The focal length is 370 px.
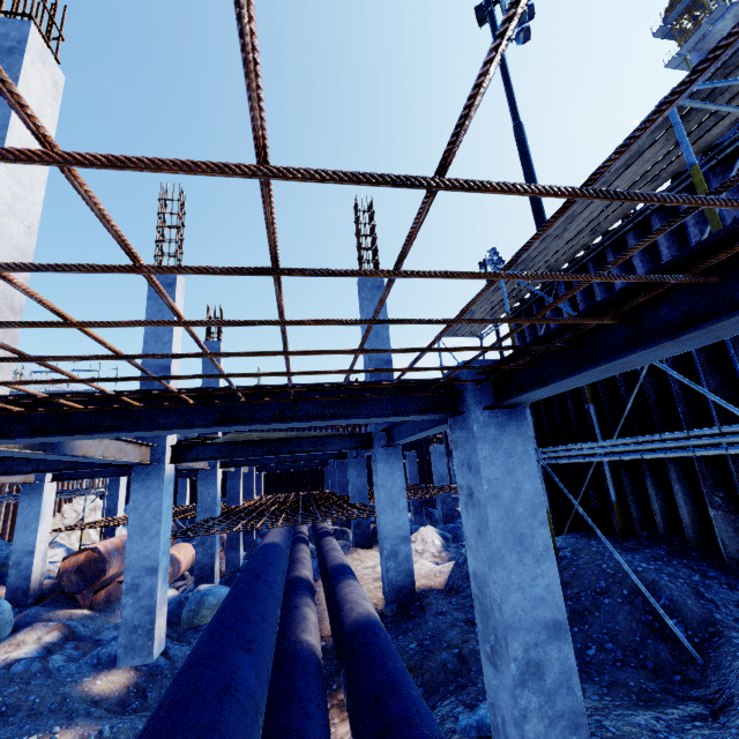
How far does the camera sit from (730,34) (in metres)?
0.71

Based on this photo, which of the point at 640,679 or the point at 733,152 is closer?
the point at 640,679

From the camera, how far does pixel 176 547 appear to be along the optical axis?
1620cm

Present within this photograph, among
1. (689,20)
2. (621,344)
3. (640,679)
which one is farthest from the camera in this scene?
(689,20)

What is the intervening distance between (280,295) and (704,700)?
5838 millimetres

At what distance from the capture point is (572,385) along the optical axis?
2.77 metres

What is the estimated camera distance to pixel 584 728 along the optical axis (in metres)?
3.07

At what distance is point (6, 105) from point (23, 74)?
0.49 m

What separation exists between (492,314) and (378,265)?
11.9 ft

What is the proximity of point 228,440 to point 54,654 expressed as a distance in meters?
5.42

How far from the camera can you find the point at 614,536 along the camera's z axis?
24.8 ft

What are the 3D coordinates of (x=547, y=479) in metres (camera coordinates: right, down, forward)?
(4.54, 2.80, 9.40)

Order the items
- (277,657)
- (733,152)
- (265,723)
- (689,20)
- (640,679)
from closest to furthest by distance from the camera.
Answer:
(265,723), (277,657), (640,679), (733,152), (689,20)

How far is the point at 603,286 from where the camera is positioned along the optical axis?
7547mm

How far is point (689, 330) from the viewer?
5.65 ft

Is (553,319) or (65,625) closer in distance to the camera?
(553,319)

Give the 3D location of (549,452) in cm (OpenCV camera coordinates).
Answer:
(337, 155, 693)

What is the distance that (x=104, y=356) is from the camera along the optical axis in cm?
200

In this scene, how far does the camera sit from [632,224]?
21.8 ft

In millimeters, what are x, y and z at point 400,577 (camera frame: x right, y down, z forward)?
(641, 4369, 7746)

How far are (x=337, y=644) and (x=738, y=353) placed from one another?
670 centimetres

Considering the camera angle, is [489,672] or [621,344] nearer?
[621,344]

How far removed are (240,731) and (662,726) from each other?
4.08m
